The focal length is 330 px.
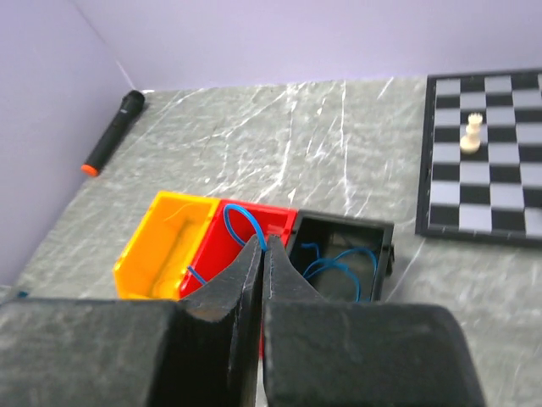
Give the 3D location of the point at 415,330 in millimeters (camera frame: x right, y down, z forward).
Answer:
(13, 12, 32)

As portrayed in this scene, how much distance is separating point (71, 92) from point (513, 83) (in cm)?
86.9

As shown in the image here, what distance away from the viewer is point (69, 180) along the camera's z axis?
0.751m

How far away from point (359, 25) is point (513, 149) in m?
0.320

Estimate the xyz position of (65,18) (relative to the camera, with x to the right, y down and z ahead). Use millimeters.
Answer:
(-465, -403, 723)

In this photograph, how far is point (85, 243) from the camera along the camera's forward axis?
24.96 inches

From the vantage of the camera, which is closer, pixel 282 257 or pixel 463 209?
pixel 282 257

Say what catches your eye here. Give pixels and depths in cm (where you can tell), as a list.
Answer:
- blue cable [254, 222]
- orange cap [90, 170]: 72.8 cm
- red bin [222, 242]: 48.3 cm

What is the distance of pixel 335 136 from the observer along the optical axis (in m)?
0.594

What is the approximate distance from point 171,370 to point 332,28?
65.6cm

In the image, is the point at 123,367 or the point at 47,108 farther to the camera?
the point at 47,108

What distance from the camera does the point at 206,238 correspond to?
0.454 meters

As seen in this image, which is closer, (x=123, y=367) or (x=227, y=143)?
(x=123, y=367)

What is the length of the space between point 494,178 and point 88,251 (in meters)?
0.681

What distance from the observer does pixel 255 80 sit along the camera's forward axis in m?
0.750

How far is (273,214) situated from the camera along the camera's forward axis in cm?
44.8

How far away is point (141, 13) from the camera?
0.695 metres

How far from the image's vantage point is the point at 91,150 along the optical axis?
79.8 cm
